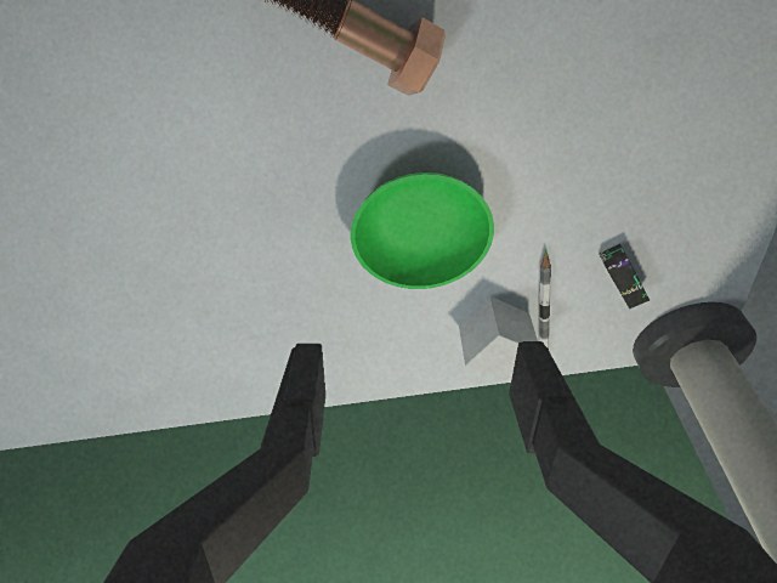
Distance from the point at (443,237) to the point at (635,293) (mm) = 148
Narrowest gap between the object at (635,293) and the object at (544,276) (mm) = 34
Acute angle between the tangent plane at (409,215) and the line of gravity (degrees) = 90
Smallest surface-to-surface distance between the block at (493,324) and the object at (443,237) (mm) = 49
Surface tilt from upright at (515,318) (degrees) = 0
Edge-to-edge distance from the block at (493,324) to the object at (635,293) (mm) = 67
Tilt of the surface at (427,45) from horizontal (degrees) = 59
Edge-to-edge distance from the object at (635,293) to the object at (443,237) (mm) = 89
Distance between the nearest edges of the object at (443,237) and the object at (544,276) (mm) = 51
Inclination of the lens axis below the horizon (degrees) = 46
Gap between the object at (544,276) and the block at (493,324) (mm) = 7
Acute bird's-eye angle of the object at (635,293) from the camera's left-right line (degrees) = 54
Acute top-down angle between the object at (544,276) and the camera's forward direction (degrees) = 10
